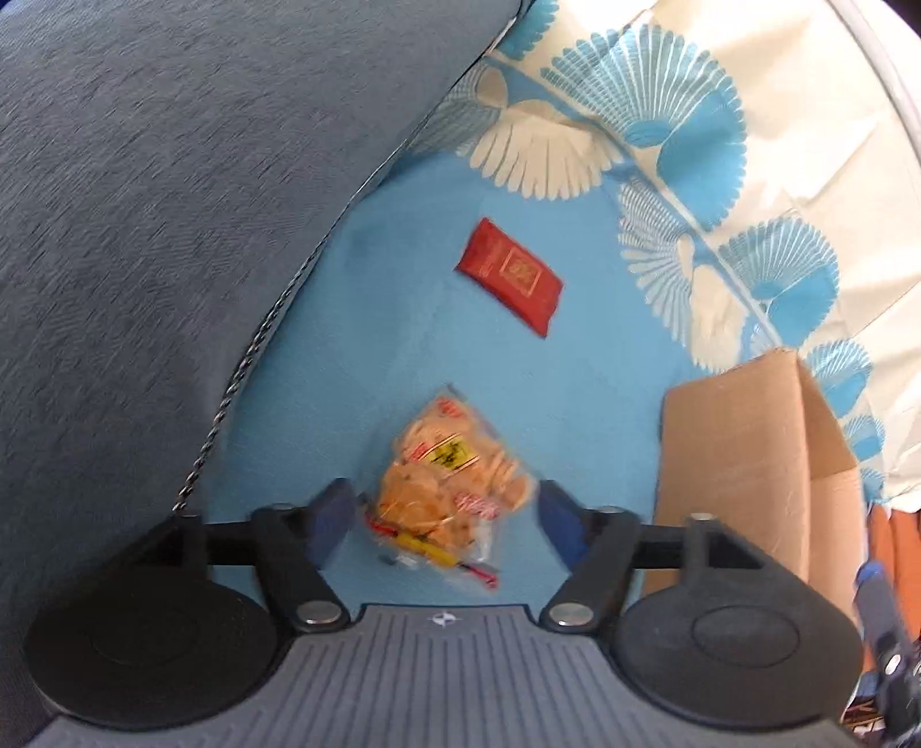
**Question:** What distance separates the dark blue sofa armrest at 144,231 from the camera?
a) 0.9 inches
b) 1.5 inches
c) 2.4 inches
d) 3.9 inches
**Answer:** c) 2.4 inches

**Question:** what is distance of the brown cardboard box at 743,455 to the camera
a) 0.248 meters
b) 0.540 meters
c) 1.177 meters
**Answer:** a) 0.248 meters

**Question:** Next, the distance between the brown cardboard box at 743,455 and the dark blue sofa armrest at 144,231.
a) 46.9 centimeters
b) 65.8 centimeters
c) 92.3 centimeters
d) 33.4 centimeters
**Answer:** d) 33.4 centimeters

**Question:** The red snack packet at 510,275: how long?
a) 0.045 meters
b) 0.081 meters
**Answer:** b) 0.081 meters

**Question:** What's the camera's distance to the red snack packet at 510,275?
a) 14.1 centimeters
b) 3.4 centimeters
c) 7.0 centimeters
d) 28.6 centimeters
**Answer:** d) 28.6 centimeters

